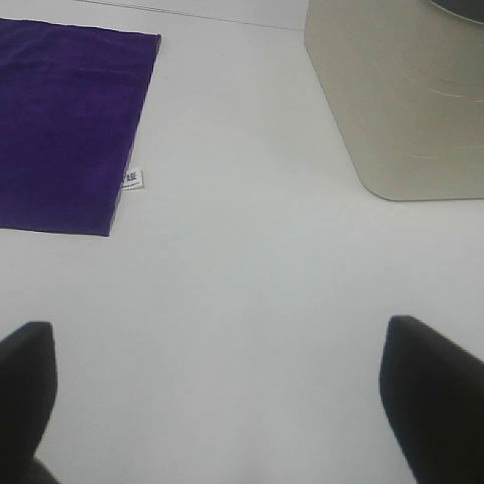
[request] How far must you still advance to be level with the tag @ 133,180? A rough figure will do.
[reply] around 14 in
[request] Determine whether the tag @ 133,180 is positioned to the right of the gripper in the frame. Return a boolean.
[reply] false
